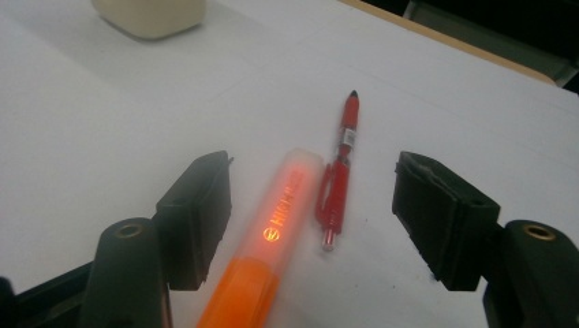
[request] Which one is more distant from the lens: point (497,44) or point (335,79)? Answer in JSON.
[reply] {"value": "point (497,44)"}
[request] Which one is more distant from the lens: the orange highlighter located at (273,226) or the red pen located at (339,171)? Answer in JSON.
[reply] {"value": "red pen"}
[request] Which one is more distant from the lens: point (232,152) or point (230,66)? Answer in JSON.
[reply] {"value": "point (230,66)"}
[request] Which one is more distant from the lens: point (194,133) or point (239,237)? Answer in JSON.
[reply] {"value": "point (194,133)"}
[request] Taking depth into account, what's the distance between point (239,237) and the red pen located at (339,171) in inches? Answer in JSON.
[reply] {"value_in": 2.8}
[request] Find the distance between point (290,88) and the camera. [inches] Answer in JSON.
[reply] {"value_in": 9.8}
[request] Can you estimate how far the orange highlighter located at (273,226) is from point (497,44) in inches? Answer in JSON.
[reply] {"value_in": 66.7}
